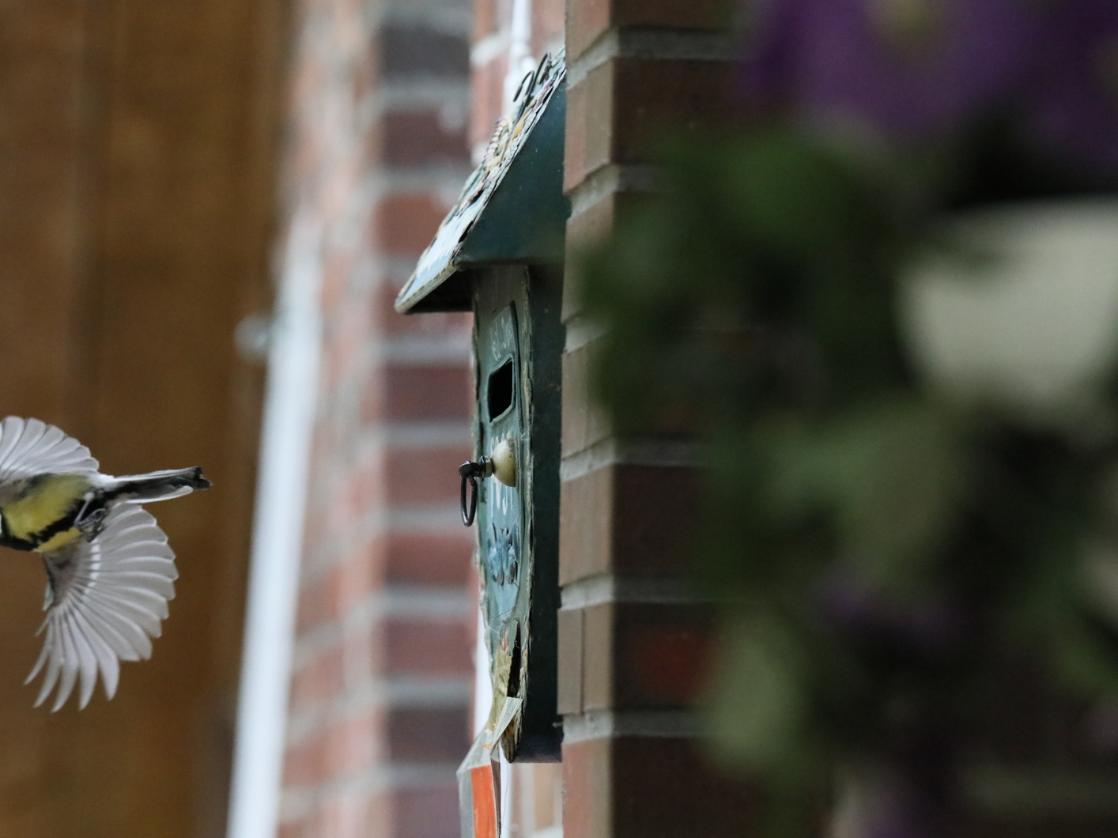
How big is the green birdhouse at (514,397) along its longest side?
Answer: 1.1 ft
What's the camera's distance to the red brick at (636,109)?
Answer: 3.9 ft
How much is the distance from the green birdhouse at (514,397) to the red brick at (636,109)?
Answer: 0.8 ft
